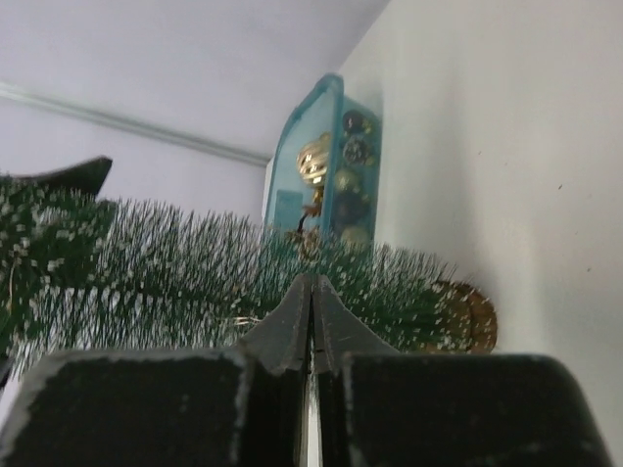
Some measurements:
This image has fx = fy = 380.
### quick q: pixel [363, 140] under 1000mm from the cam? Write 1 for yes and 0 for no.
1

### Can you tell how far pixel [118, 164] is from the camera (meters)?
Roughly 0.957m from the viewpoint.

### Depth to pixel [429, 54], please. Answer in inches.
I'd estimate 17.9in.

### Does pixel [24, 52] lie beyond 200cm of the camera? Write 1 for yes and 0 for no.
0

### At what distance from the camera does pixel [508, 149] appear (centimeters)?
Maybe 32.2cm.

